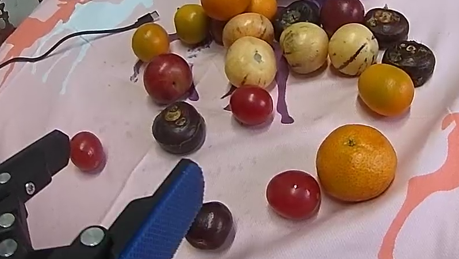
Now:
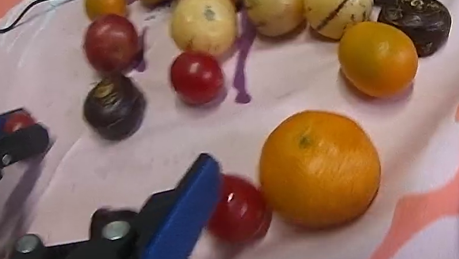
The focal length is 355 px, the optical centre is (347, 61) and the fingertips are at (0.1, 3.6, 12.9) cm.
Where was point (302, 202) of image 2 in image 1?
[351, 183]
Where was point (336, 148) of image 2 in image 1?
[371, 147]
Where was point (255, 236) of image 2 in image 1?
[313, 213]
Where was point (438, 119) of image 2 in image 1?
[429, 129]
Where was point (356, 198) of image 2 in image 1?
[384, 179]
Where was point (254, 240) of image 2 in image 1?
[312, 215]
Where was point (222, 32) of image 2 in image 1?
[267, 71]
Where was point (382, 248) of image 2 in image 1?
[401, 211]
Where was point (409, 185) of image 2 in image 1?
[414, 171]
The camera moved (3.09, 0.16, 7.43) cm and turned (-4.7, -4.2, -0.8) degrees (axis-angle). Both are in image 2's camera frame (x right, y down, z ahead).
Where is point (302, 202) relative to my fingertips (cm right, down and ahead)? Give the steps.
In image 1: (351, 183)
Lens distortion: significant, but it mostly cancels in the depth
Corrected for the turn = (351, 183) rotated by (4.7, 4.2, 0.8) degrees = (375, 152)
Shift in x = 375 − 302 = 73 px
Pixels from centre = 375 − 347 = 28 px
Depth = (focal length × move right − pixels from centre × move ahead) ÷ shift = (355 × 3.09 − 28 × 7.43) ÷ 73 = (1096.95 − 208.04) ÷ 73 = 888.91 ÷ 73 = 12.2 cm
Right of the camera ≈ -1.7 cm
Down from the camera ≈ 5.2 cm
Offset = (right, down, depth) − fingertips = (-1.7, 5.2, 12.2) − (0.1, 3.6, 12.9) = (-1.8, 1.6, -0.7) cm
Would the fingertips close on that exact spot? maybe
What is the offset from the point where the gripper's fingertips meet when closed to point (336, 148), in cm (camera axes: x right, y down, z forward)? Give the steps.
In image 1: (371, 147)
Lens distortion: small
Corrected for the turn = (371, 147) rotated by (4.7, 4.2, 0.8) degrees = (396, 118)
Shift in x = 396 − 336 = 60 px
Pixels from centre = 396 − 347 = 49 px
Depth = (focal length × move right − pixels from centre × move ahead) ÷ shift = (355 × 3.09 − 49 × 7.43) ÷ 60 = (1096.95 − 364.07) ÷ 60 = 732.88 ÷ 60 = 12.2 cm
Right of the camera = (x − centre x) × depth ÷ focal length = (336 − 347) × 12.2 ÷ 355 = -0.4 cm
Down from the camera = (y − centre y) × depth ÷ focal length = (148 − 61) × 12.2 ÷ 355 = 3.0 cm
Offset = (right, down, depth) − fingertips = (-0.4, 3.0, 12.2) − (0.1, 3.6, 12.9) = (-0.5, -0.6, -0.7) cm
Would the fingertips close on that exact spot? yes
